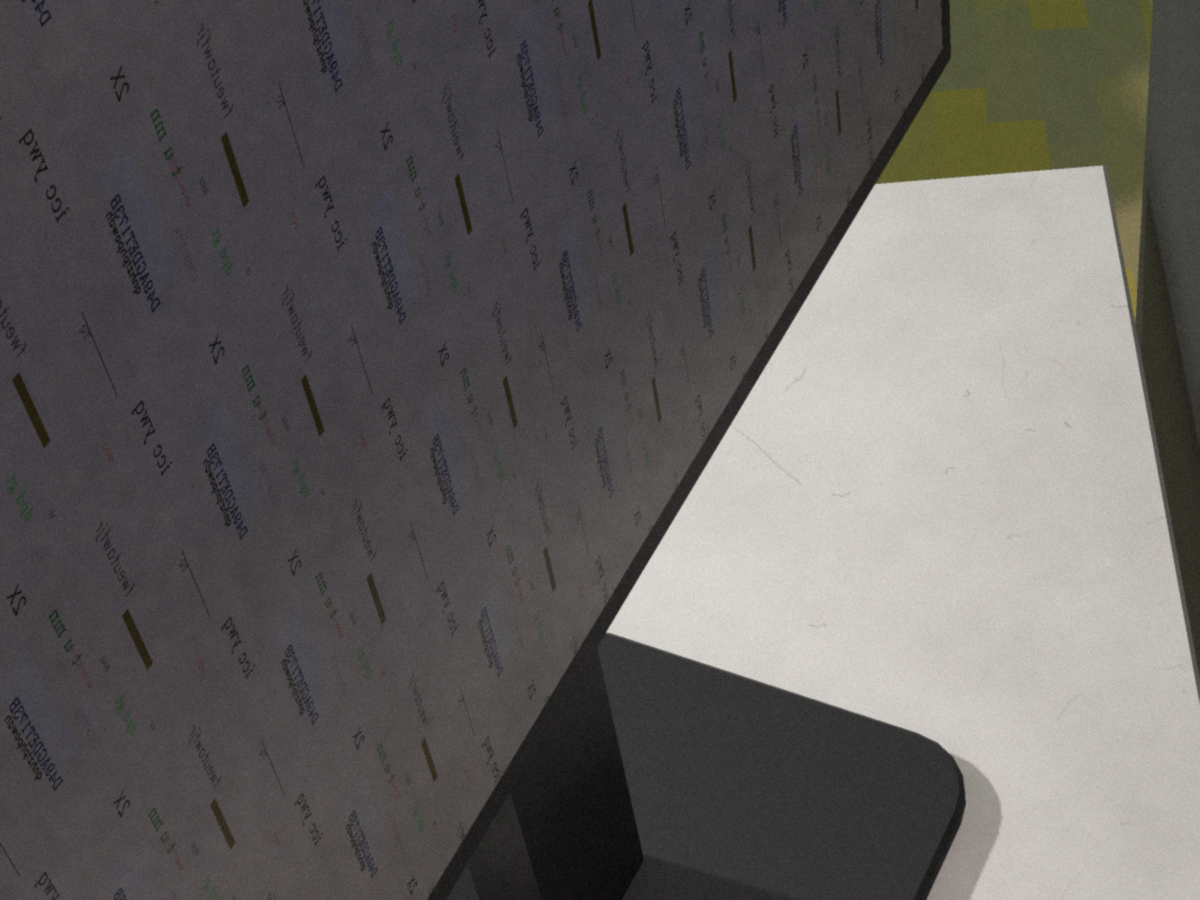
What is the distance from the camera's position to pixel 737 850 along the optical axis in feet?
2.532

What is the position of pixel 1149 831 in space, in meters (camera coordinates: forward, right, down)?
(0.767, 0.183, 0.127)

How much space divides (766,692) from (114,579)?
412mm

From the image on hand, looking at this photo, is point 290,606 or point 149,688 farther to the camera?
point 290,606

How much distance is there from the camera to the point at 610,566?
0.653 m

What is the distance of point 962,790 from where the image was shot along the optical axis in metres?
0.777

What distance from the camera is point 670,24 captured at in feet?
1.947

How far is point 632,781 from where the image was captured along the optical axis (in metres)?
0.796

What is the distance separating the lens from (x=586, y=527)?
630mm

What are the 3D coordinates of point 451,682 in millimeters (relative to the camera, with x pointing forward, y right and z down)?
(579, -37, 58)

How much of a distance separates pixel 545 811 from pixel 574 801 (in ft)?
0.068

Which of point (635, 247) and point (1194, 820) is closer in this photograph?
point (635, 247)

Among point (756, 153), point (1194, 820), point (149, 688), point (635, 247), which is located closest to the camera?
point (149, 688)

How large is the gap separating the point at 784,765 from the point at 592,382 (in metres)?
0.232

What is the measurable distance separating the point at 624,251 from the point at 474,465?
0.081 meters

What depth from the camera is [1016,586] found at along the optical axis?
2.763ft

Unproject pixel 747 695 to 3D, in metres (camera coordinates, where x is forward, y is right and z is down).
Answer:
(0.813, 0.052, 0.087)

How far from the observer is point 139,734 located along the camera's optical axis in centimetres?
45.6

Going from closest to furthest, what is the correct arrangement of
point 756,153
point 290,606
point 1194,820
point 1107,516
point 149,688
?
point 149,688
point 290,606
point 756,153
point 1194,820
point 1107,516

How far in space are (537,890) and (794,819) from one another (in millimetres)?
117

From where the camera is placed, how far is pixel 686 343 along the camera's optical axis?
661mm

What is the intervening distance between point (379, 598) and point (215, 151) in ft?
0.457
